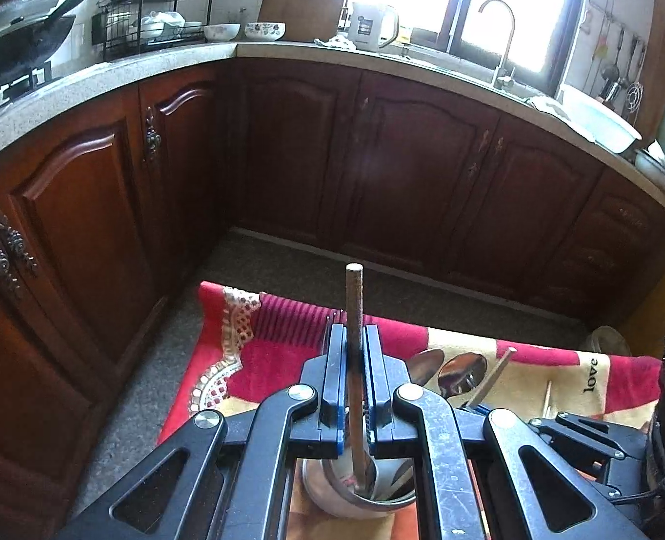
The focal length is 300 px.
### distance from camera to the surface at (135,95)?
Somewhere near 449 millimeters.

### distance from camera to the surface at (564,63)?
Somewhere near 814 millimeters.

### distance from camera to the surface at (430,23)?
Somewhere near 967 millimeters.

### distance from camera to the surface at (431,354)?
Somewhere near 174 millimeters.

